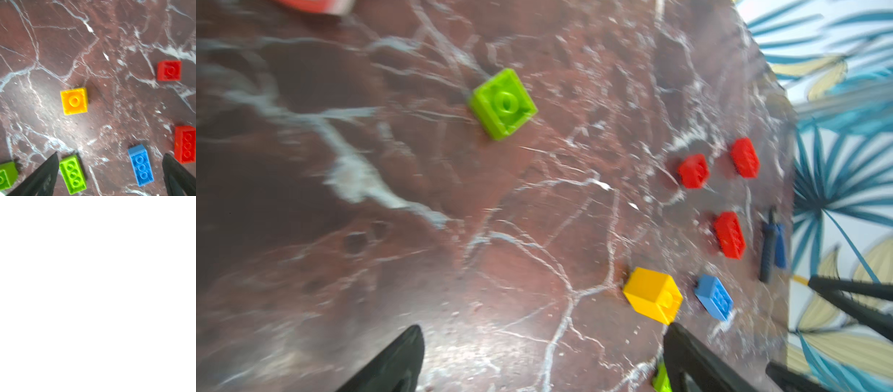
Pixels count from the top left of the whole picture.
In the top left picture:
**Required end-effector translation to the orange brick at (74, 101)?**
left: 2.1 in / up: 0.4 in / forward: 3.1 in

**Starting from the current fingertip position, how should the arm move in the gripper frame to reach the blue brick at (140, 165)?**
right: 2.2 in / down: 4.6 in / forward: 2.7 in

